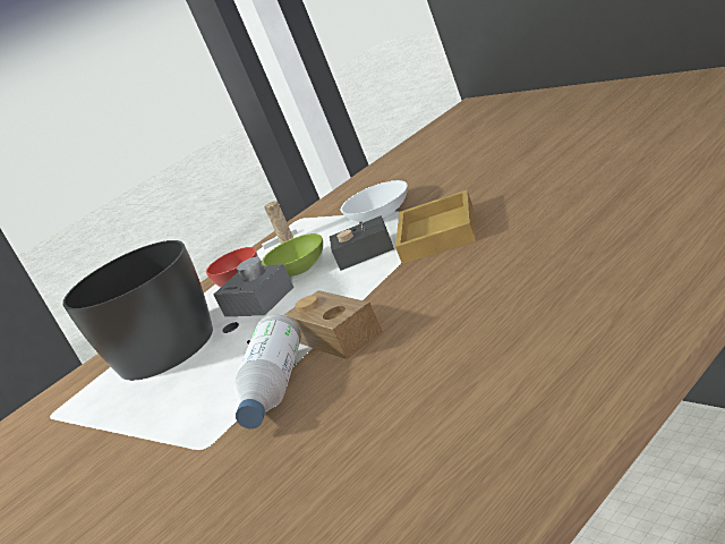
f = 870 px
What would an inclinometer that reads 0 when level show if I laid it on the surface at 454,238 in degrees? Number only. 90
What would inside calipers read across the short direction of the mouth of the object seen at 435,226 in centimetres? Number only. 9.2
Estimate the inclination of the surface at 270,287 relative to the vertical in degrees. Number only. 1
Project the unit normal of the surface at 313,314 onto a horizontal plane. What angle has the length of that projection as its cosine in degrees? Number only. 88
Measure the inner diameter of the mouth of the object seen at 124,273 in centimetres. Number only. 17.6
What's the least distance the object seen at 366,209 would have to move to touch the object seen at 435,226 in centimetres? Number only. 5.0
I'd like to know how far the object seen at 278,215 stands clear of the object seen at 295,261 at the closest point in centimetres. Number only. 7.6
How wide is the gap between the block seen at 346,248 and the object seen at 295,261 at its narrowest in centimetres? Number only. 1.2
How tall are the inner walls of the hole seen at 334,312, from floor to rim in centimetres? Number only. 0.8
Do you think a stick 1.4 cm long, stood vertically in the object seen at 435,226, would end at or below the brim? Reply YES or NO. YES
